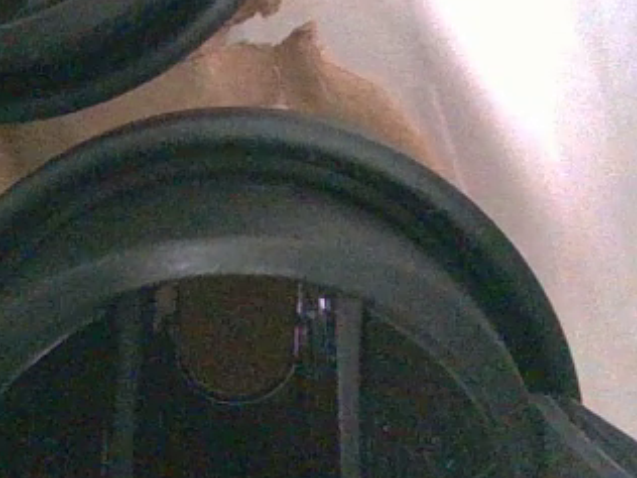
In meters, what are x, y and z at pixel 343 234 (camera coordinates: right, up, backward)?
(0.003, 0.001, -0.100)

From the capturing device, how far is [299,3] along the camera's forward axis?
19.1 centimetres

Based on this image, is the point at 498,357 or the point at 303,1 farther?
the point at 303,1

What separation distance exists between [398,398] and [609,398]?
0.523 ft

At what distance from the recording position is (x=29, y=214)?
0.371 ft

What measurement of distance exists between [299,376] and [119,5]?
0.06m

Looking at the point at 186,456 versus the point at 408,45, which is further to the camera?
the point at 408,45

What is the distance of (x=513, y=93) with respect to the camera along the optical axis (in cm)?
21.2

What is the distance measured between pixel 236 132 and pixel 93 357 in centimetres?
3.8

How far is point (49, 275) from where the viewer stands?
9.4 centimetres

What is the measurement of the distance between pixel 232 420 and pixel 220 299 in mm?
17

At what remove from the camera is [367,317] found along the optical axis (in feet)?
0.34

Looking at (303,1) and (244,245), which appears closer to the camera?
(244,245)

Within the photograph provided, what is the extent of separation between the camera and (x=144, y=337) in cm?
10.3

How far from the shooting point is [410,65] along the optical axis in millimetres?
203

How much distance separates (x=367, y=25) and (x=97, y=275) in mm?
125

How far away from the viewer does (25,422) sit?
0.10 metres

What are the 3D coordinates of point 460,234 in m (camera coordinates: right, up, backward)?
(0.021, 0.001, -0.121)

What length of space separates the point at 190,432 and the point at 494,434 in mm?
40

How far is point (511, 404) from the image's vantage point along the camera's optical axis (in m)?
0.11

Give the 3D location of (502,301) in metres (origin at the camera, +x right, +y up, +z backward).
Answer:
(0.027, -0.009, -0.125)
